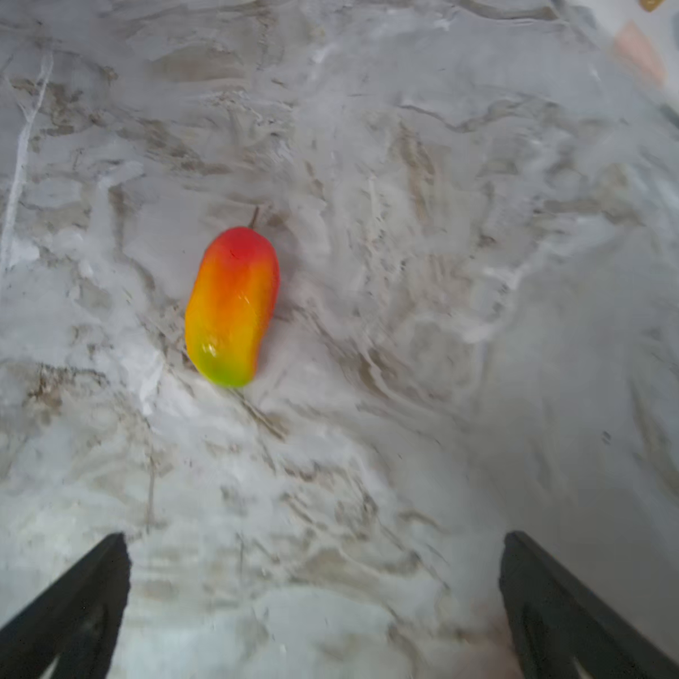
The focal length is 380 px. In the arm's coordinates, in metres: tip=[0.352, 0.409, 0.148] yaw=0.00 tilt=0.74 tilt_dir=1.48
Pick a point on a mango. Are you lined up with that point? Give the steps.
Mango: at (233, 306)
Where the gripper would land, going straight down: (296, 492)
Error right in the picture ≈ -0.033 m
Error up in the picture ≈ 0.087 m
Picture right, in the arm's axes = (cos(yaw), sin(yaw)) = (cos(0.00), sin(0.00)) = (1.000, 0.000)
Picture up, in the arm's axes = (-sin(yaw), cos(yaw)) = (0.000, 1.000)
Move = error right · picture right + error up · picture up = -0.033 · (1.000, 0.000) + 0.087 · (0.000, 1.000) = (-0.033, 0.087) m
Goal = tip + move = (0.352, 0.409) + (-0.033, 0.087) = (0.319, 0.496) m
Distance to move = √((-0.033)² + 0.087²) = 0.093 m
Lined up (within 0.02 m)? 0.093 ≥ 0.02, so no
